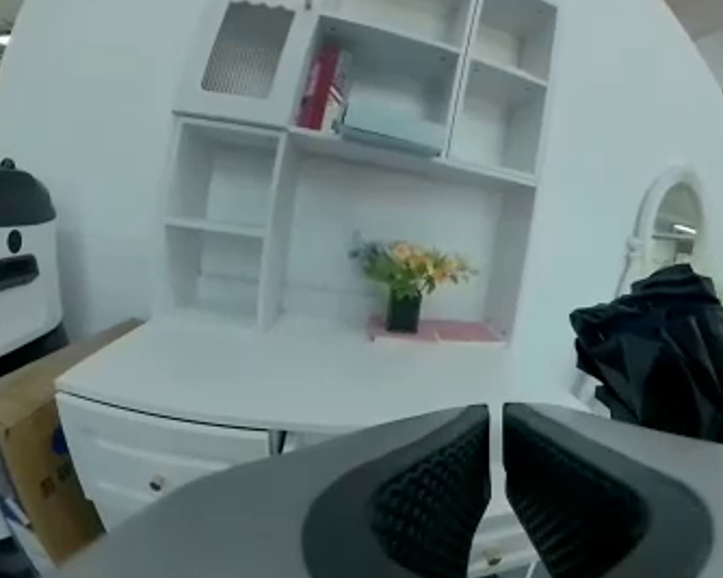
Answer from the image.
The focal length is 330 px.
<question>Is the umbrella at [669, 349] nearer the camera than the white desk at [291, 364], or is it the reverse?</question>
<answer>umbrella</answer>
<question>Straight-line distance, the white desk at [291, 364] to the umbrella at [669, 349], in mm? Digits only.</question>
<answer>697</answer>
<question>How far is point [717, 165] from point [579, 373], in mm? Digits only.</question>
<answer>1544</answer>
<question>Tell me how far into the scene point [674, 128] sits, measured from the camera. Answer in mm. Digits only.</question>
<answer>993</answer>
<question>How much distance lies between point [674, 128] and point [431, 219], point to point, in mm? Digits only.</question>
<answer>1396</answer>
<question>Distance of point [230, 323] relative to point [451, 481], in mm? Digits only.</question>
<answer>901</answer>
<question>Check the photo: how much farther is point [717, 165] than point [451, 481], in mm? Digits only.</question>
<answer>960</answer>
<question>Along the viewing direction, how far away is point [579, 373], in mm? Digits only.</question>
<answer>1225</answer>
